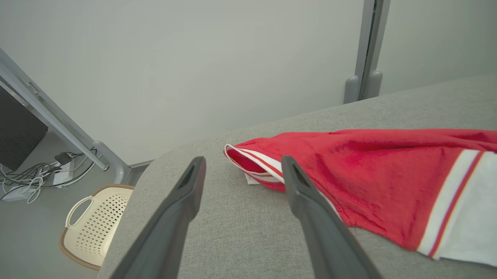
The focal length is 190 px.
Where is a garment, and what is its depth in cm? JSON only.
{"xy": [404, 180], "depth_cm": 16.2}
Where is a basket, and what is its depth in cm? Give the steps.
Location: (87, 236)
Endpoints: (75, 261), (107, 185)
Size in the image = √((107 - 75)² + (261 - 185)²) = 82 px
Real size ≈ 23.9 cm
Depth = focal length · real size / size in the image = 190 · 23.9 / 82 = 55.4 cm
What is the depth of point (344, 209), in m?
0.183
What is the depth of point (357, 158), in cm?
17.5
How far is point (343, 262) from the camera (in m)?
0.054
